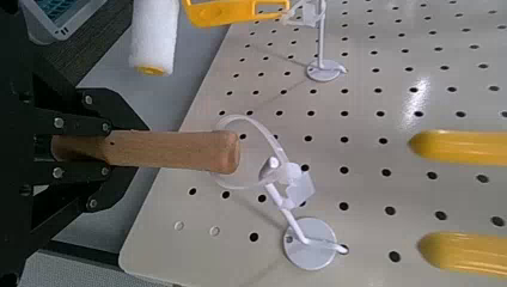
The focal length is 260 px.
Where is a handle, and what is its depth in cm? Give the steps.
Position in the image: (470, 147)
Edge pixels: (457, 162), (458, 132)
Size in pixels = √((458 − 457)² + (162 − 132)²) = 30 px
True size ≈ 1.0 cm
Depth = focal length × true size / size in pixels = 260 × 1.0 / 30 = 8.7 cm
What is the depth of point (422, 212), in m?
0.163
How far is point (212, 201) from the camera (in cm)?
19.9
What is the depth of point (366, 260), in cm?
15.4
